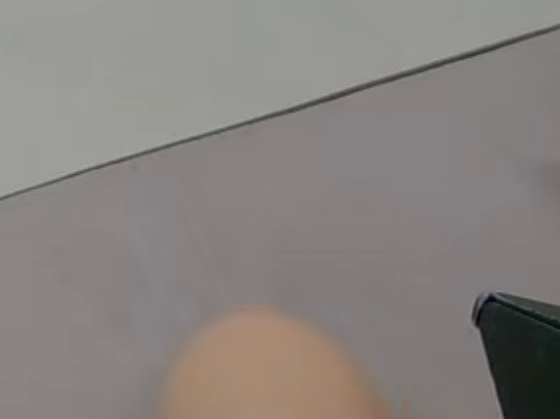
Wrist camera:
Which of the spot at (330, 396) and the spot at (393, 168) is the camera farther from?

the spot at (393, 168)

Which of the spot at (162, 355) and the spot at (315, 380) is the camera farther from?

the spot at (162, 355)

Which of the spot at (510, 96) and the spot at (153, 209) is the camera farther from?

the spot at (510, 96)

